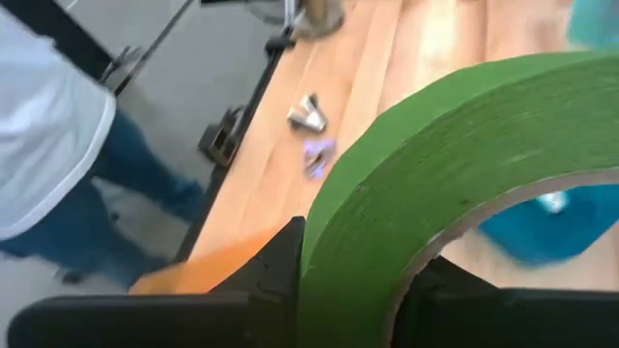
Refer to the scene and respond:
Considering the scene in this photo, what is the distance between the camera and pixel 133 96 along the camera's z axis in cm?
222.9

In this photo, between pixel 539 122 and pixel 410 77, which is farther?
pixel 410 77

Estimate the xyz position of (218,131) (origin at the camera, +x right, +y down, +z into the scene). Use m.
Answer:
(-0.123, -0.061, 0.435)

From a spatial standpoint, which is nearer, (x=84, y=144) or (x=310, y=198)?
(x=310, y=198)

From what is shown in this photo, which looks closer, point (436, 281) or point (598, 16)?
point (436, 281)

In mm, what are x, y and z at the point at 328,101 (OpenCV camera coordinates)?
(33, -114, 483)

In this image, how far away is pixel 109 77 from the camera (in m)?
2.410

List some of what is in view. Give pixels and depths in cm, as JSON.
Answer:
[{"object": "green tape roll", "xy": [349, 241], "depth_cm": 6.5}]

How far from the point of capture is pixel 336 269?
0.067m

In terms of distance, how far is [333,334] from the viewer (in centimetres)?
7.2

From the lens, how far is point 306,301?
69 mm

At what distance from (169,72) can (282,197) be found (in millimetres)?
2236

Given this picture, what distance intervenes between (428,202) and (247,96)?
51.7 cm

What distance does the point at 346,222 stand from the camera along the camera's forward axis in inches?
2.53

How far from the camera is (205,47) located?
2.328 metres

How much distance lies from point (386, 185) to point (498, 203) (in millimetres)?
22

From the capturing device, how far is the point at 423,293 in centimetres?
6.2

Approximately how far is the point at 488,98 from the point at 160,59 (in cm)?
277.5
